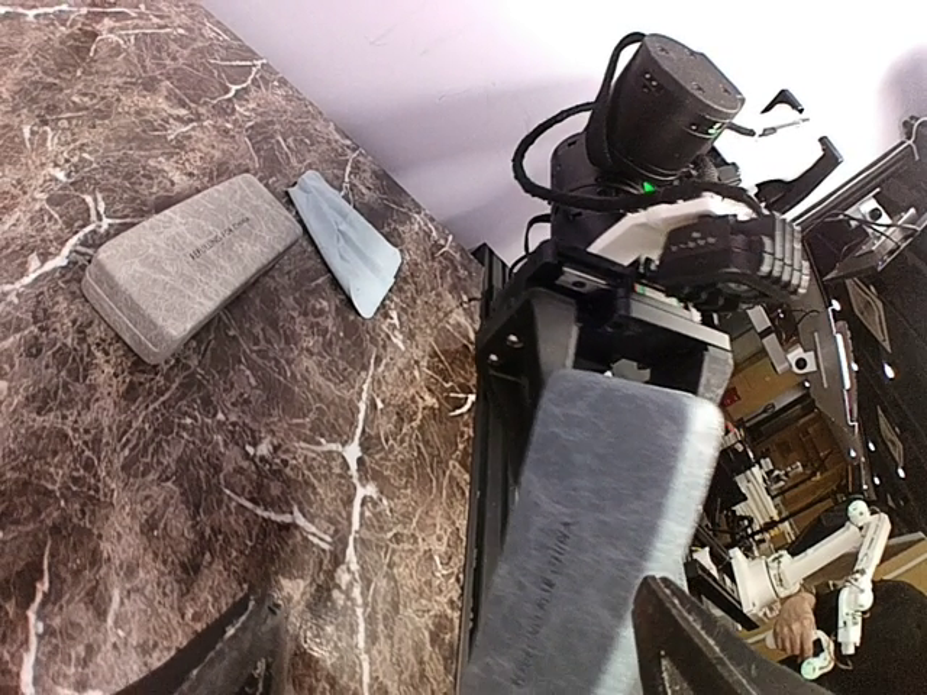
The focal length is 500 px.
Operator: Give the along-axis distance from the fingertip plane to the grey case at (x=162, y=278).
A. 90.0 cm
B. 15.8 cm
C. 28.2 cm
D. 50.3 cm
Robot: B. 15.8 cm
Operator: Give the along-axis distance from the fingertip plane to the light-blue cloth at (x=362, y=259).
A. 77.1 cm
B. 37.9 cm
Robot: B. 37.9 cm
Operator: Aligning with the grey case at (x=162, y=278). Lateral correction? Vertical correction?
A. 15.2 cm to the right; 2.9 cm up
B. 15.2 cm to the left; 2.9 cm down
C. 15.2 cm to the left; 2.9 cm up
D. 15.2 cm to the right; 2.9 cm down
Robot: C. 15.2 cm to the left; 2.9 cm up
Operator: quick check: the light-blue cloth at (x=362, y=259) left or right of the tool tip
A. left
B. right
Robot: A. left
